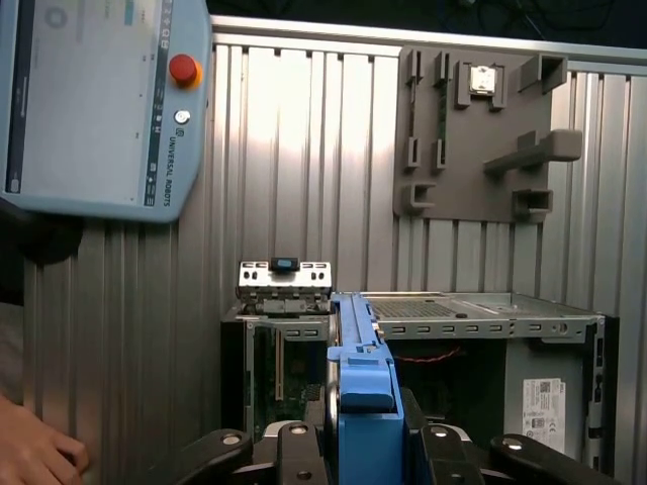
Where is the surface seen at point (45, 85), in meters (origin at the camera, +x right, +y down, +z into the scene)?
(-0.314, -0.184, 0.448)

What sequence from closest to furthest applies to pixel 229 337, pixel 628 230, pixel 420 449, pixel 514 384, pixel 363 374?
pixel 420 449
pixel 363 374
pixel 229 337
pixel 514 384
pixel 628 230

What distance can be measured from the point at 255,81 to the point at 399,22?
1057mm

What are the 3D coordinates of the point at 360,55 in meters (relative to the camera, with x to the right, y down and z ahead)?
(0.047, -0.246, 0.508)

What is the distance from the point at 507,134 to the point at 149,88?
0.448 metres

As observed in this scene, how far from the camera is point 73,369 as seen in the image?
48.8cm

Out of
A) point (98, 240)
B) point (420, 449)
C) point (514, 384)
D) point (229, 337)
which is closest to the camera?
point (420, 449)

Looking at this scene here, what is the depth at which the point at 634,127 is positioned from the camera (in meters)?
0.543

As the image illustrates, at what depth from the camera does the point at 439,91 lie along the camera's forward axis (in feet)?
1.667

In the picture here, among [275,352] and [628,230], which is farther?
[628,230]

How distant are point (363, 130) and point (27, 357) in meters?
0.500

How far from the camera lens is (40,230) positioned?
445 mm

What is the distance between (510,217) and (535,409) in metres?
0.249

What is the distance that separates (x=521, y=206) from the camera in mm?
511

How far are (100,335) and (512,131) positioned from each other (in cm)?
58.4

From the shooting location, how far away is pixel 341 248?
1.674 feet

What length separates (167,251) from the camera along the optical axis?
0.491 meters

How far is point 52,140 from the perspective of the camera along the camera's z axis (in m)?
0.449

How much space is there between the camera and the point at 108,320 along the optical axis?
488 millimetres

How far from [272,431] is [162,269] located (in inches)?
16.45

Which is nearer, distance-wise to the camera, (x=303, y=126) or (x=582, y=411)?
(x=582, y=411)

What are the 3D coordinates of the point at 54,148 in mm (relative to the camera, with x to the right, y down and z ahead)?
(-306, -113, 449)

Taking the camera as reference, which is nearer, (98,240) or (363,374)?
(363,374)
